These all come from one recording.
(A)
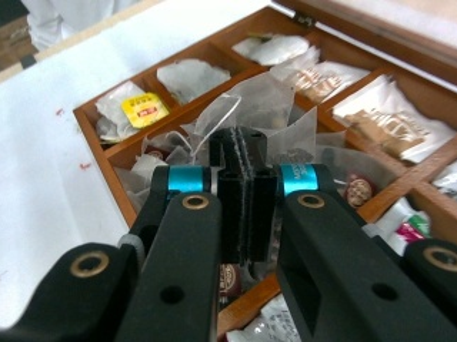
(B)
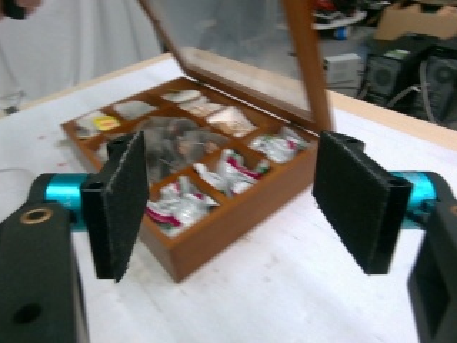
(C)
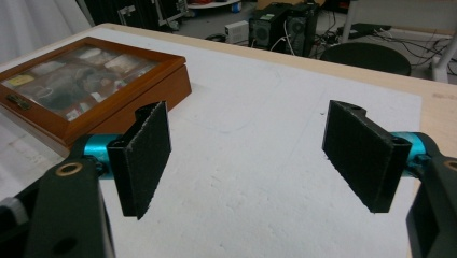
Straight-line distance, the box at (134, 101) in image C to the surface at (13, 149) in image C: nineteen centimetres.
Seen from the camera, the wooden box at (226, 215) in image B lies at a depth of twenty-six centimetres.
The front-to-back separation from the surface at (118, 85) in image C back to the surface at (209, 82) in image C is eight centimetres.
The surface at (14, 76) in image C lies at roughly thirty-seven centimetres from the camera.
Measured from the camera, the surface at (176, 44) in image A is thirty-six centimetres away.
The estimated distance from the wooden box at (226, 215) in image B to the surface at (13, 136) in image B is forty-one centimetres.
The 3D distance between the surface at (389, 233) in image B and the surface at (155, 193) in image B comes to twenty-two centimetres.
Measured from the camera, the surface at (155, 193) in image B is twenty-eight centimetres away.
